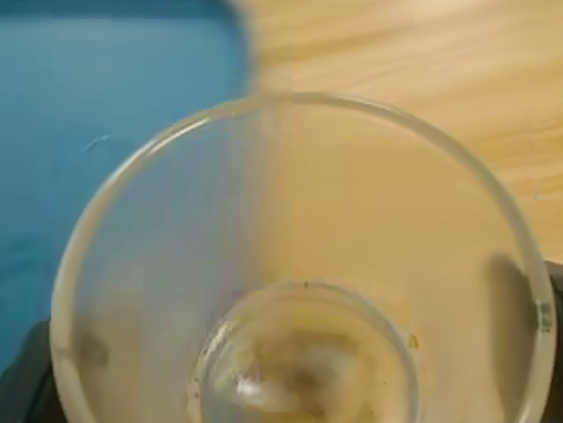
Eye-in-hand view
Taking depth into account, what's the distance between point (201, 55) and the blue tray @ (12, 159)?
3.7 in
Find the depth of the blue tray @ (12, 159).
10.1 in
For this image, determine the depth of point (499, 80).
10.2 in
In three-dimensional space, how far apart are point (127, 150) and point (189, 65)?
1.9 in
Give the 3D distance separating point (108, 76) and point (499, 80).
6.8 in
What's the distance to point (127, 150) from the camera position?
10.0 in
